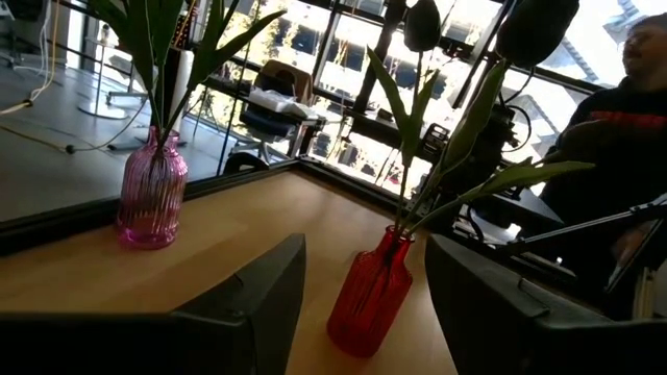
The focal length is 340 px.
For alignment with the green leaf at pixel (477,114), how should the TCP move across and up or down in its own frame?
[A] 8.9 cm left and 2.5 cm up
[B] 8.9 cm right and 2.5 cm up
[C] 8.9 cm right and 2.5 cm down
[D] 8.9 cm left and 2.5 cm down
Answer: B
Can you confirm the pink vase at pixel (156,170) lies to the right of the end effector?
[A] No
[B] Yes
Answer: A
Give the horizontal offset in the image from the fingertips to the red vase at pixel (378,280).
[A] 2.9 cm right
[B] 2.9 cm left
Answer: A
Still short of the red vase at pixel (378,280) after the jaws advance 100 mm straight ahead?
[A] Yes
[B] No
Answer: A
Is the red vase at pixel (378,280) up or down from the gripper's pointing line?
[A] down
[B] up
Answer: A
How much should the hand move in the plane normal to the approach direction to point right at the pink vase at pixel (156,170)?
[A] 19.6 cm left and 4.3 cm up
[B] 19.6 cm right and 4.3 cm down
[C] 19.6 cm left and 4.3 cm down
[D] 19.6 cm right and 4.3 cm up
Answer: C
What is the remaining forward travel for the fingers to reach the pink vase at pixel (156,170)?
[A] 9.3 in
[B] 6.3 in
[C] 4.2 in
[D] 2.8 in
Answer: A
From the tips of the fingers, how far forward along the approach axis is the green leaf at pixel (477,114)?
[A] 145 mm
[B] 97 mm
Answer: A
